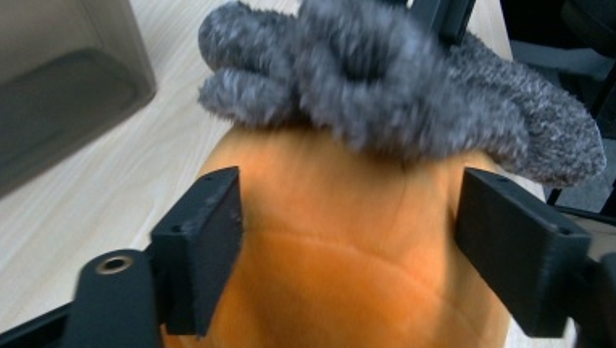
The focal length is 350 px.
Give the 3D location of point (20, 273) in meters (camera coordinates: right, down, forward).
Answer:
(-0.154, 0.053, 0.192)

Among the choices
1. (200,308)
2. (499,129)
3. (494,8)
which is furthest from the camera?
(494,8)

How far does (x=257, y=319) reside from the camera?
0.105 metres

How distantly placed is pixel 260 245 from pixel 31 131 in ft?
0.811

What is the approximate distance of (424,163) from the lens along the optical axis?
10.6cm

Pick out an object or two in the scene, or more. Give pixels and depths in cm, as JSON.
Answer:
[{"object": "grey cloth", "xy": [381, 78], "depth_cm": 9.3}]

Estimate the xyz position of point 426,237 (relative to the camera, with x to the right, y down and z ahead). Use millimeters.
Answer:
(32, 17, 94)

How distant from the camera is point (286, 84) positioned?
0.111 m

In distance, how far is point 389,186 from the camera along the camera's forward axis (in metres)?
0.104

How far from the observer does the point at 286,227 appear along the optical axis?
10.2 cm

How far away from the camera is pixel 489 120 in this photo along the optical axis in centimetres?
11.9

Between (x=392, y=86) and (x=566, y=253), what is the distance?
0.175 ft

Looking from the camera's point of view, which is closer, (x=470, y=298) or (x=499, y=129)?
(x=470, y=298)

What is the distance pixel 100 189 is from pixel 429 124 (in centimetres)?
21.0

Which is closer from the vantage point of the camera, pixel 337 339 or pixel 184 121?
pixel 337 339

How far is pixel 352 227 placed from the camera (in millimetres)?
99

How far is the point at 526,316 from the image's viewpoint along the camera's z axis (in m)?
0.069
